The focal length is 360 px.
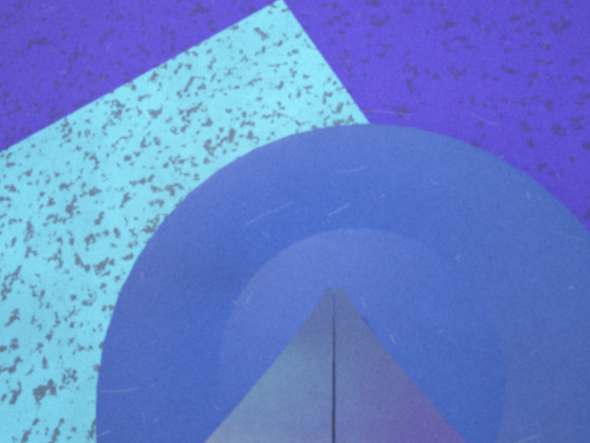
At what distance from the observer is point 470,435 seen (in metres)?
0.133

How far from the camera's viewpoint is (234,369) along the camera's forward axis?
0.161m

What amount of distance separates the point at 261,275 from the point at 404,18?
0.166 meters

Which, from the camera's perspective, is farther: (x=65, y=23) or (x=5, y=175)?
(x=65, y=23)

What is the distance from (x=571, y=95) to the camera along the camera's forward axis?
0.172 meters

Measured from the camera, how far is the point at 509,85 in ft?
0.593

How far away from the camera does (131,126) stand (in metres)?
0.220

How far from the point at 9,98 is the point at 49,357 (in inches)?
6.60

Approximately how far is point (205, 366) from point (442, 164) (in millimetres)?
139

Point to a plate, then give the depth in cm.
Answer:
(429, 294), 15.3 cm

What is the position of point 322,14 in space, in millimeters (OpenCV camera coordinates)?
(18, -123, 219)

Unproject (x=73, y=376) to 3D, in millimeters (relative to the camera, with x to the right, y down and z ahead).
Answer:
(-106, 75, 179)

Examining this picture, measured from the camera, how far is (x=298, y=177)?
0.173 m

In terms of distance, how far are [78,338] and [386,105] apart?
7.78 inches

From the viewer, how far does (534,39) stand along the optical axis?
186 millimetres

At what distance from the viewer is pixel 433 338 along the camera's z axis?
14.7cm
